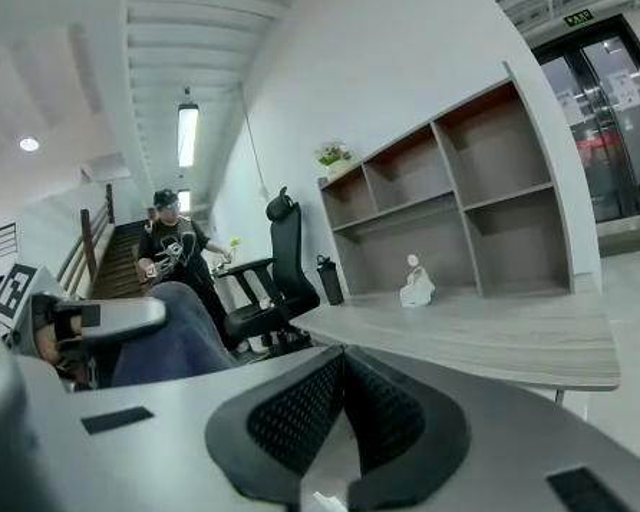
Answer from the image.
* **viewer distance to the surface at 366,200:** 36.6 inches
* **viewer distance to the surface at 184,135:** 75.1 inches
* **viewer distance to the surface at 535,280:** 18.0 inches
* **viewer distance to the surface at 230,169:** 101.7 inches
